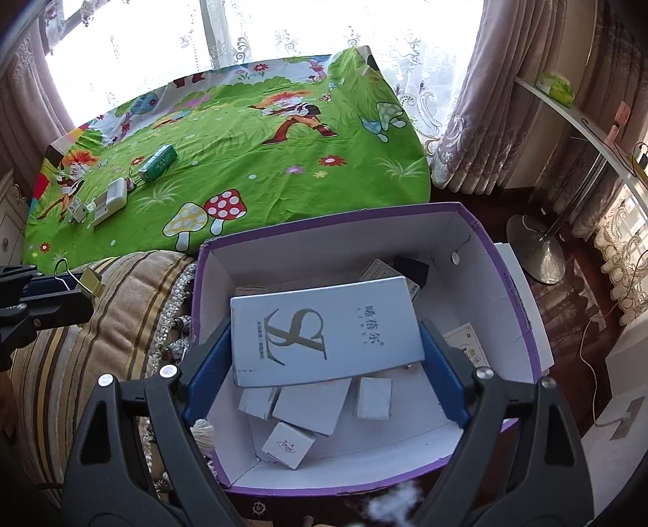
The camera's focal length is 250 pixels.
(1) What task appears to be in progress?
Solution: The gripper appears to be moving a white box into or out of the open carton.
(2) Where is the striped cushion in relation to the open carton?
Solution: The striped cushion is to the left of the open carton.
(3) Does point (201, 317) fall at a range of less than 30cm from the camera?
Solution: yes
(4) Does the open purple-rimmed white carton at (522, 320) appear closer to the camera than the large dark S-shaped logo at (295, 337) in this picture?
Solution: no
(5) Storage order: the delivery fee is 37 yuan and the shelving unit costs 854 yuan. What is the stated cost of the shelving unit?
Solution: 854 yuan
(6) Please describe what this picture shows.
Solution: A two-jawed gripper holds a white box with a dark logo above an open carton of smaller boxes, with a green cartoon-print cloth and curtained windows behind.
